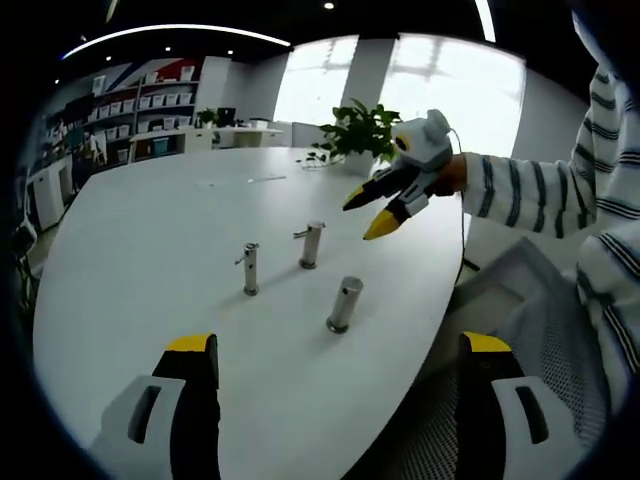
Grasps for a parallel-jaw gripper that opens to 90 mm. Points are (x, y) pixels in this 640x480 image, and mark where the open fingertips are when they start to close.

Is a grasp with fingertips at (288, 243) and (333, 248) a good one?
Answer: Yes

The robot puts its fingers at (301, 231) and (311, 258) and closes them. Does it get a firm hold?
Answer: Yes

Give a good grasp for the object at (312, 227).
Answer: [[287, 242], [336, 246]]

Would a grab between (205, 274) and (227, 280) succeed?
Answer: No

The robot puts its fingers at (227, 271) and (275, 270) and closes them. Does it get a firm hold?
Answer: Yes

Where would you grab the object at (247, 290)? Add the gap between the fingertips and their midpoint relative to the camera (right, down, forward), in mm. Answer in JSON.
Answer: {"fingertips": [[234, 269], [268, 269]], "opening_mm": 38, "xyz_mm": [-90, 27, 217]}

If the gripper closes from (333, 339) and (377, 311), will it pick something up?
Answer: No

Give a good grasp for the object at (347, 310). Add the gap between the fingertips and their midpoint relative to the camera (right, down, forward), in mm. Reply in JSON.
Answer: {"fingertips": [[325, 290], [364, 320]], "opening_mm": 52, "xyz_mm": [10, 60, 204]}

